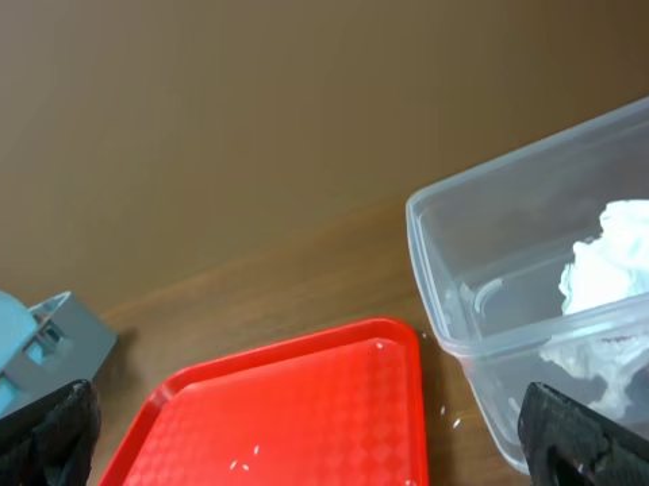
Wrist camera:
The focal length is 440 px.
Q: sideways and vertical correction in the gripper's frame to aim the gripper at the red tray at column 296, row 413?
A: Left by 12 mm and down by 211 mm.
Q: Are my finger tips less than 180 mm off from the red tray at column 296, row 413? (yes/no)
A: No.
